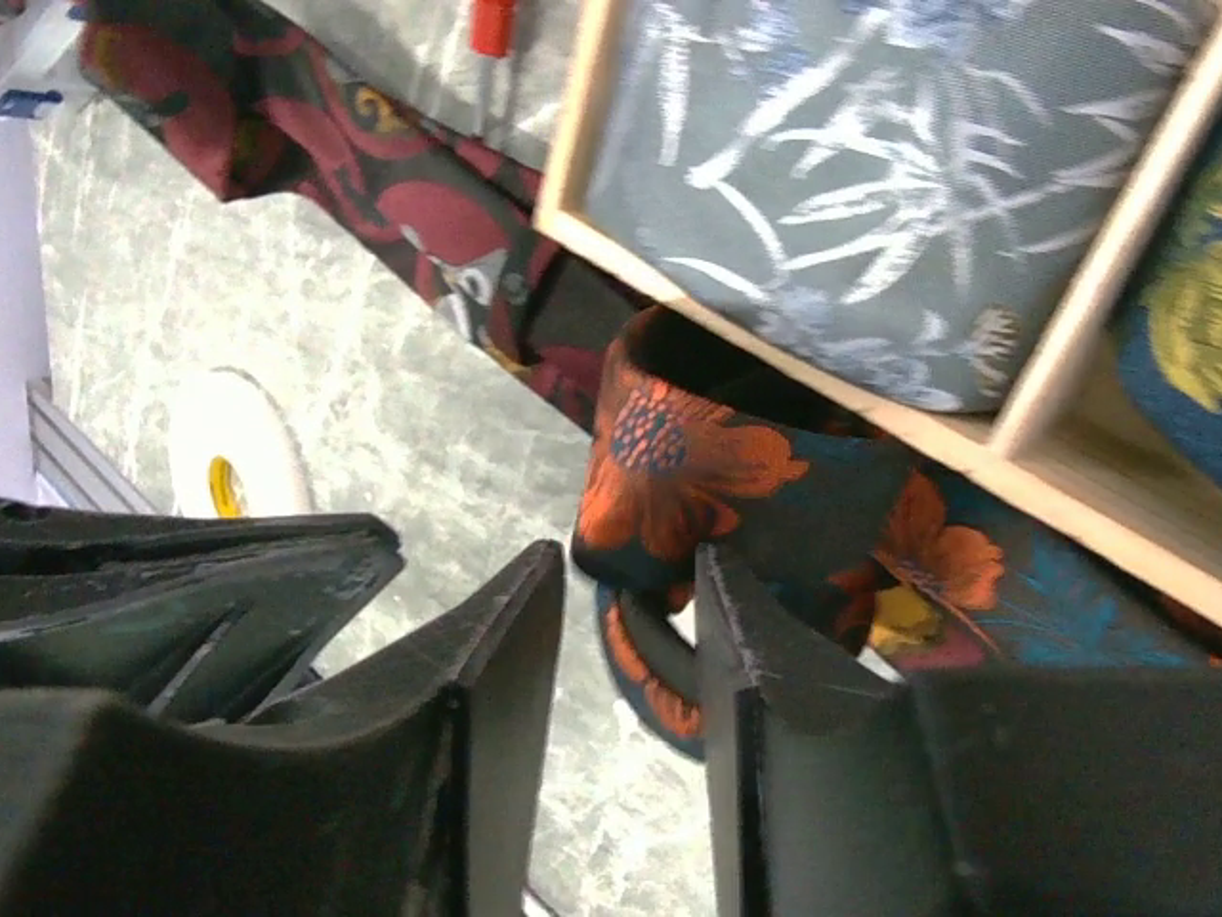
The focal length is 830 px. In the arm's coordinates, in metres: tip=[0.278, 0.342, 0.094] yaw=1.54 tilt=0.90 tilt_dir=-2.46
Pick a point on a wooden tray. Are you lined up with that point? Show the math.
Wooden tray: pixel (1070, 457)
Spot straight below the gripper: (638, 554)
Error right in the image: about 0.059 m
Error up in the image: about 0.019 m
Image right, in the arm's axes = (cos(yaw), sin(yaw)) = (cos(1.54), sin(1.54)) = (0.031, 1.000)
Image up, in the arm's axes = (-sin(yaw), cos(yaw)) = (-1.000, 0.031)
Move = error right * image right + error up * image up = 0.059 * (0.031, 1.000) + 0.019 * (-1.000, 0.031) = (-0.017, 0.060) m
Goal = tip + move = (0.278, 0.342) + (-0.017, 0.060) = (0.261, 0.402) m
Length of the move = sqrt((-0.017)^2 + 0.060^2) = 0.062 m
Lined up (within 0.02 m)? 0.062 >= 0.02, so no
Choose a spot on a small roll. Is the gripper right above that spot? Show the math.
Small roll: pixel (237, 469)
Spot straight below the gripper: (638, 554)
Error right in the image: about -0.305 m
Error up in the image: about -0.046 m (measured in the arm's xy plane; from this camera angle, the point appears above the landing spot)
Image right, in the arm's axes = (cos(yaw), sin(yaw)) = (cos(1.54), sin(1.54)) = (0.031, 1.000)
Image up, in the arm's axes = (-sin(yaw), cos(yaw)) = (-1.000, 0.031)
Move = error right * image right + error up * image up = -0.305 * (0.031, 1.000) + (-0.046) * (-1.000, 0.031) = (0.037, -0.306) m
Goal = tip + move = (0.278, 0.342) + (0.037, -0.306) = (0.315, 0.036) m
Length of the move = sqrt(0.037^2 + (-0.306)^2) = 0.308 m
Lined up (within 0.02 m)? 0.308 >= 0.02, so no
